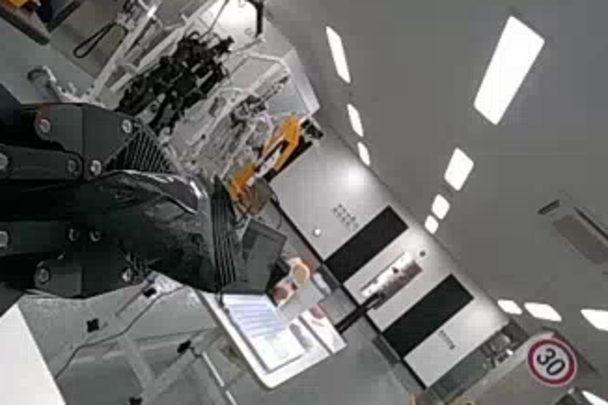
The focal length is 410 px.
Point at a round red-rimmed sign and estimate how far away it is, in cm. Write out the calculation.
Location: (551, 355)
Edges: (528, 362), (575, 362)
Span in the image = 575 - 528 = 47 px
True span ~ 44.9 cm
Distance from the camera = focal length * true span / span in the image = 410 * 44.9 / 47 = 391.7 cm
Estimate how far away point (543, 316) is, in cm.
664.8
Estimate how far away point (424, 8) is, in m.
3.352
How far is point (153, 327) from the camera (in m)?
2.170
